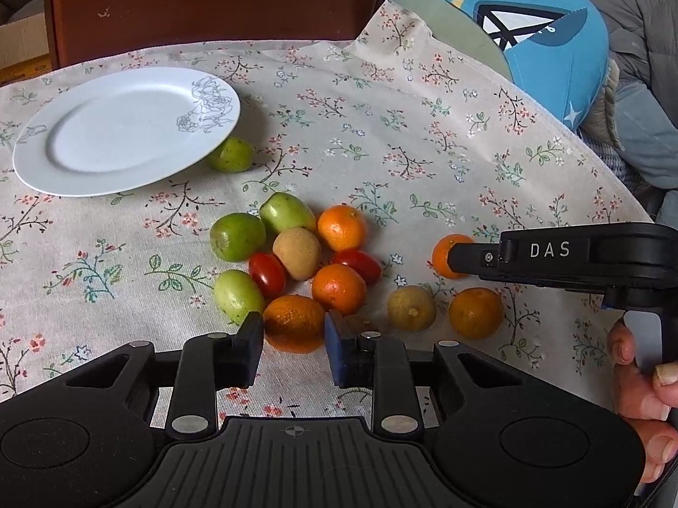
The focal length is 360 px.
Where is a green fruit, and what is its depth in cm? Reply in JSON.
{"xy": [237, 235], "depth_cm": 20.4}
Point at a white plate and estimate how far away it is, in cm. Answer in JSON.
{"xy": [128, 129], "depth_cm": 28.0}
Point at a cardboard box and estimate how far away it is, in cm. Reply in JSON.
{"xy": [19, 45], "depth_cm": 35.9}
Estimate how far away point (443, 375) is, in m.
0.083
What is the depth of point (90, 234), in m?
0.209
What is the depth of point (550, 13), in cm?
24.4
